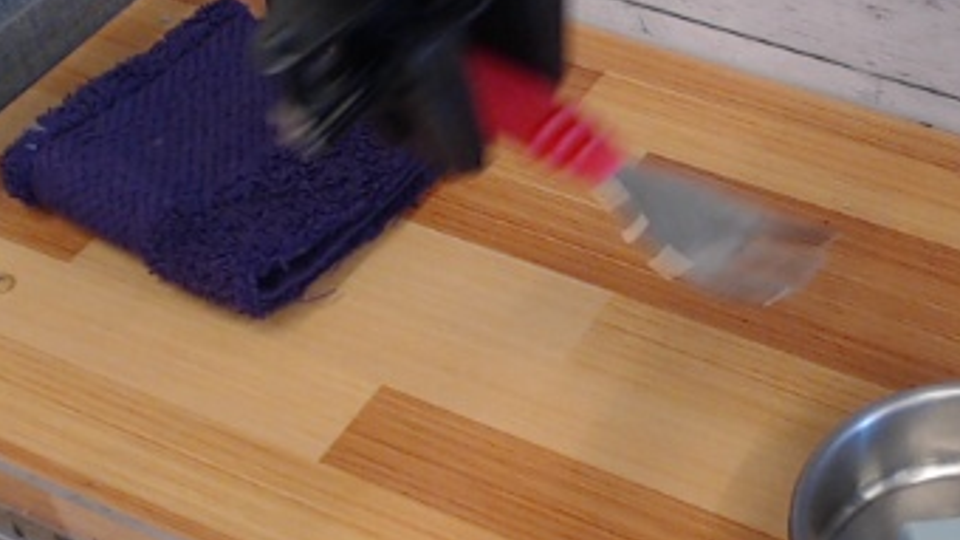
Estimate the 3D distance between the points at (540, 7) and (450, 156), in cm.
4.0
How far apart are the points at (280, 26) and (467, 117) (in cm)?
5.5
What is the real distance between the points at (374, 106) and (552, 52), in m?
0.04
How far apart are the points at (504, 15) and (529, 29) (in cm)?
0.7
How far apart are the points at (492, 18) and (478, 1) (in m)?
0.005
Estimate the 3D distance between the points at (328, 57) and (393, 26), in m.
0.01
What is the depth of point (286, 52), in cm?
33.9
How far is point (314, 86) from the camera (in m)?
0.36
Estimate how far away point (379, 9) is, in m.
0.36
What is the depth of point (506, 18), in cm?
40.2
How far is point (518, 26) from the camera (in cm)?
40.1
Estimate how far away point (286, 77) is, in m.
0.34
